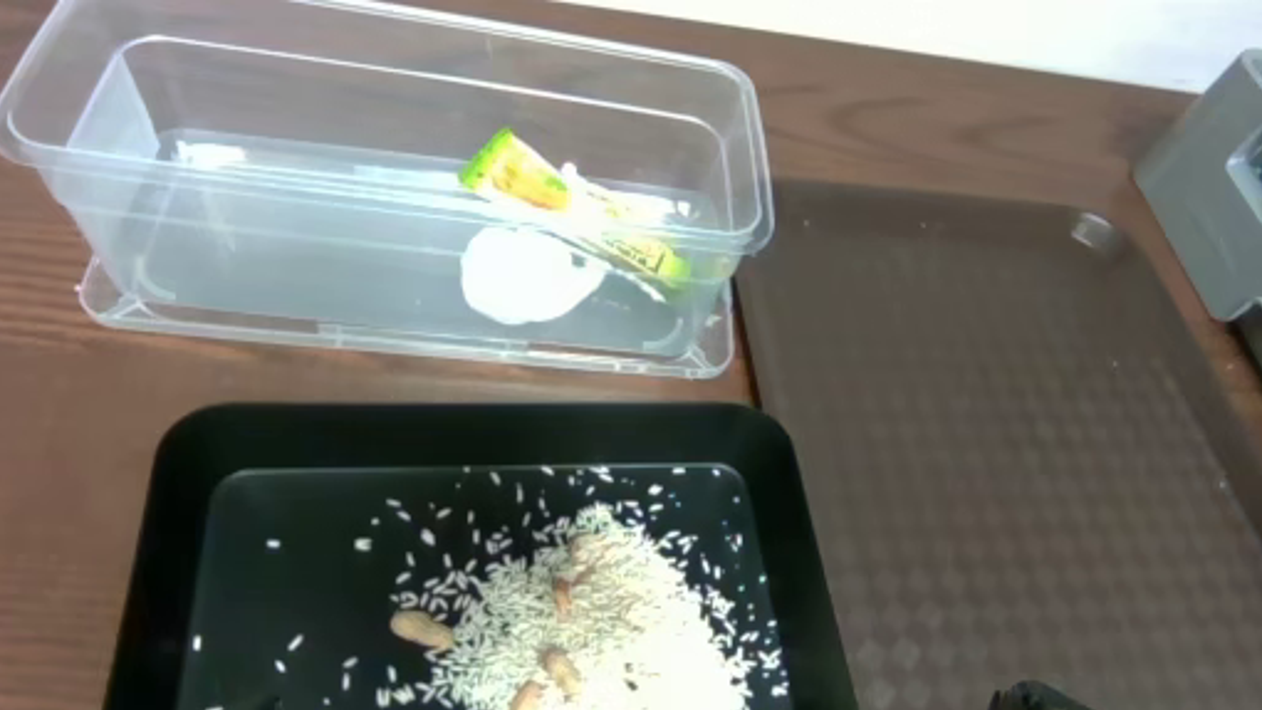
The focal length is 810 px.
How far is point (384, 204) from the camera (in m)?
0.33
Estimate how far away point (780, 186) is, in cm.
52.2
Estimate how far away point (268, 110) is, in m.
0.43
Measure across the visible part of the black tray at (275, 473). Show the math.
True size: about 28.1 cm
Opposite edges: (120, 646), (840, 646)
Size in the image = 840 - 120 = 720 px
